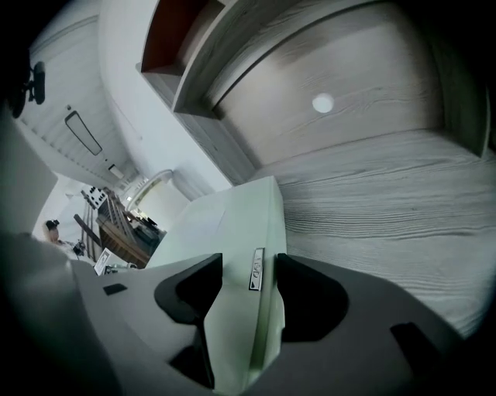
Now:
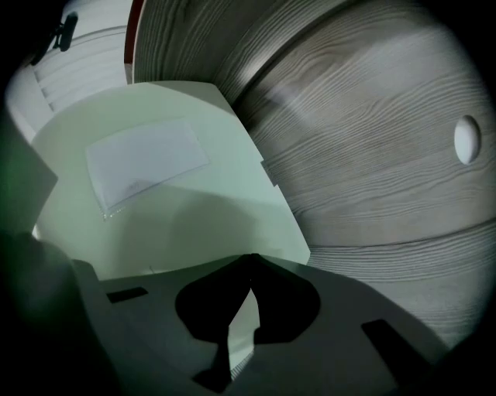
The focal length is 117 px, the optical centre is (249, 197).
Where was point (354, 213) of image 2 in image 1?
[275, 141]
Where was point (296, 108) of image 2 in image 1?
[245, 103]
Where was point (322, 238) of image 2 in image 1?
[268, 158]
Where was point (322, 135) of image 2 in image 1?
[255, 113]
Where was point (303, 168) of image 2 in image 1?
[251, 126]
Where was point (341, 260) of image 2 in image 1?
[276, 165]
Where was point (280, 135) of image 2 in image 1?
[240, 114]
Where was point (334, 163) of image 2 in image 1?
[261, 122]
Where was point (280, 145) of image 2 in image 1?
[241, 117]
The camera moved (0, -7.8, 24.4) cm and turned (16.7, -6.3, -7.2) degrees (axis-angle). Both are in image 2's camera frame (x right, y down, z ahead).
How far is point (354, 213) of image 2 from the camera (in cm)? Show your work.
Match in image 1: (275, 141)
Lens distortion: too large to triangulate
Depth by eye ≈ 12.1 cm
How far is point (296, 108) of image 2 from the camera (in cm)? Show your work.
Match in image 1: (245, 103)
Lens distortion: too large to triangulate
Depth by eye ≈ 10.8 cm
